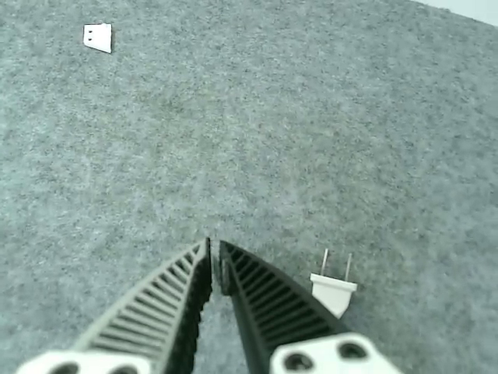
Input: Would the white two-prong plug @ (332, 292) get closer to the centre if the camera's view shifted left?
Output: No.
Input: If we cropped this photo down to only its left half, would the white two-prong plug still be in it?
Output: No.
